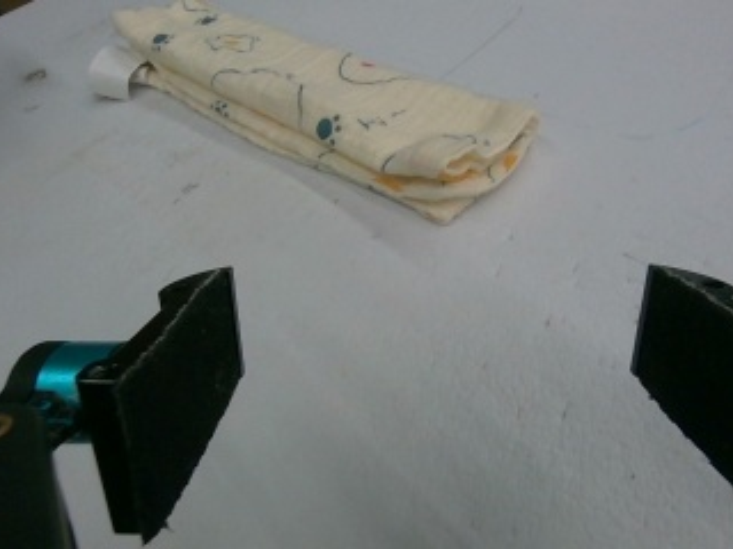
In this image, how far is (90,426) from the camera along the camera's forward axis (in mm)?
66

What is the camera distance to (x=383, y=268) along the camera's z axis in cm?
19.6

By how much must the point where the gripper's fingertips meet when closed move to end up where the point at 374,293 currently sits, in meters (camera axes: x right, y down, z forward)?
(-0.010, -0.001, 0.078)

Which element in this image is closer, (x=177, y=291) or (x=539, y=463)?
(x=177, y=291)

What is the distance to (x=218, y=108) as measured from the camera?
0.932ft

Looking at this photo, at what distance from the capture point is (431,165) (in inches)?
7.45

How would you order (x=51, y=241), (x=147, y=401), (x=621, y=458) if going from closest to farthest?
(x=147, y=401)
(x=621, y=458)
(x=51, y=241)

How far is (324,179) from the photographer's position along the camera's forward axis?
0.788 ft

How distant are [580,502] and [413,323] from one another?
0.249 ft

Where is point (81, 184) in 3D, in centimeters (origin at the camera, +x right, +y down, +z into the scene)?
(-15.9, -5.0, 28.1)

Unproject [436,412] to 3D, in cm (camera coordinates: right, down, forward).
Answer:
(2.2, 4.3, 15.5)

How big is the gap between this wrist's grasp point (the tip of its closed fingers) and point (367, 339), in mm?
68

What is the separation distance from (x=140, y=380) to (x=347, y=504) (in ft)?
0.310

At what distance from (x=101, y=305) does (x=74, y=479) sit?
0.248ft

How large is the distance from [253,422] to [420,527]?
64 millimetres

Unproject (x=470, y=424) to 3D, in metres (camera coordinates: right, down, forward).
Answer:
(0.032, 0.046, 0.150)

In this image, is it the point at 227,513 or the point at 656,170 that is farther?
the point at 656,170

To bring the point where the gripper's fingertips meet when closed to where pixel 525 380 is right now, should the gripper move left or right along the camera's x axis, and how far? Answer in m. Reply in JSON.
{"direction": "right", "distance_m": 0.037}

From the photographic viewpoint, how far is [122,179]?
0.906 feet

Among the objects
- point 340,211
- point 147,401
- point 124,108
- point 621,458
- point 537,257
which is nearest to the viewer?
point 147,401

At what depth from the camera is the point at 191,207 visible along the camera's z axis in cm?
24.8

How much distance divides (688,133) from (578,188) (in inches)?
2.23

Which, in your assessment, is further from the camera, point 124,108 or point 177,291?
point 124,108

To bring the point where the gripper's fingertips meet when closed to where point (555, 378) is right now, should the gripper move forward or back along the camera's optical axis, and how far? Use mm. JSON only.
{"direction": "forward", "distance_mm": 41}

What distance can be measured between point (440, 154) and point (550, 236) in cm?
5.3

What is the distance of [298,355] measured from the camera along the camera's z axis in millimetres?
180

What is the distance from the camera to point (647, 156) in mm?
207
